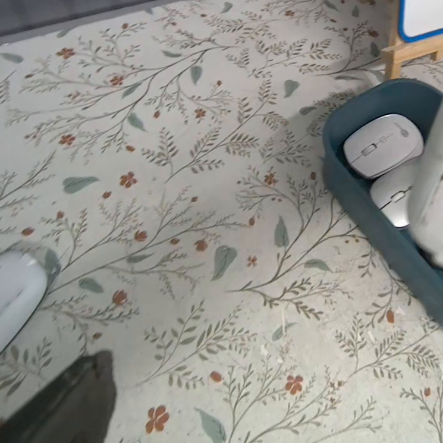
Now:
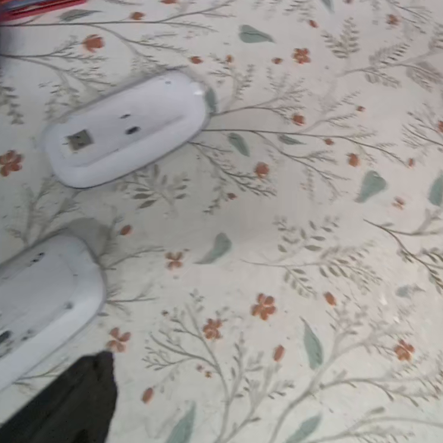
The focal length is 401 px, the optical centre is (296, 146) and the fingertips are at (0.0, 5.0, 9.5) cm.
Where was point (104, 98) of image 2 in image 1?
out of view
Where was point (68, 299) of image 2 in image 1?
out of view
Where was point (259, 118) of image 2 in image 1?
[104, 253]
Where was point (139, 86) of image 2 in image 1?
out of view
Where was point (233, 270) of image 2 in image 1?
[118, 402]
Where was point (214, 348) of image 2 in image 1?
out of view
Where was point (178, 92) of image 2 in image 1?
[11, 271]
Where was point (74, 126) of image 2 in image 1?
out of view
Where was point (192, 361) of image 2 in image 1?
out of view
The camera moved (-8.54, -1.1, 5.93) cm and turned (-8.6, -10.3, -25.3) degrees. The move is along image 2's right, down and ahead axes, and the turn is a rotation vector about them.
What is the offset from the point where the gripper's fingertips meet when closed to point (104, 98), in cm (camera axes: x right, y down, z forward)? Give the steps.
In image 1: out of view, so can't triangulate
Estimated depth ≈ 28.2 cm
Right of the camera ≈ -13.5 cm
Down from the camera ≈ -3.2 cm
From the fingertips = (right, down, depth) - fingertips = (-13.5, -3.2, 28.2) - (0.0, 5.0, 9.5) = (-13.5, -8.2, 18.7) cm
Between the fingers? no
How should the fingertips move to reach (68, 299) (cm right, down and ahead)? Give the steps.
In image 1: out of view, so can't triangulate
Estimated depth ≈ 22.9 cm
Right of the camera ≈ -13.0 cm
Down from the camera ≈ 8.2 cm
From the fingertips = (right, down, depth) - fingertips = (-13.0, 8.2, 22.9) - (0.0, 5.0, 9.5) = (-13.0, 3.2, 13.4) cm
Between the fingers? no
